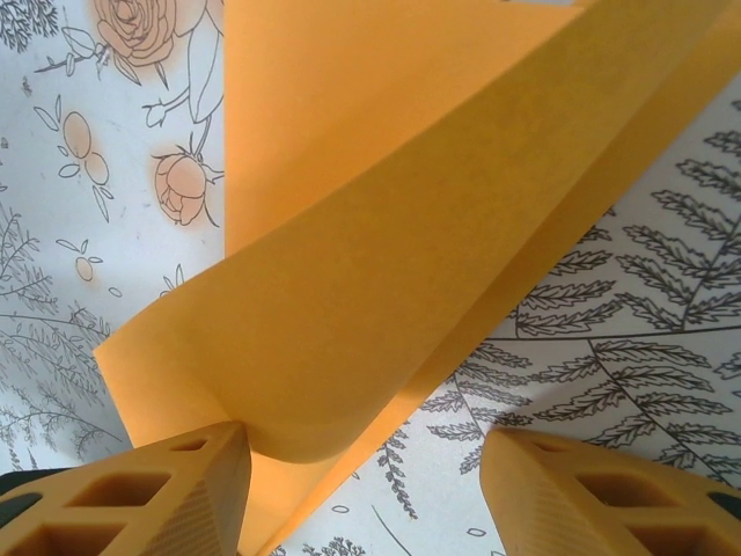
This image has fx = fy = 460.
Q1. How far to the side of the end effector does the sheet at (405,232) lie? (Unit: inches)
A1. Right: 0.2 inches.

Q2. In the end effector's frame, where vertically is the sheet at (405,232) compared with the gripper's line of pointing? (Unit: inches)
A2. Up: 1.8 inches.

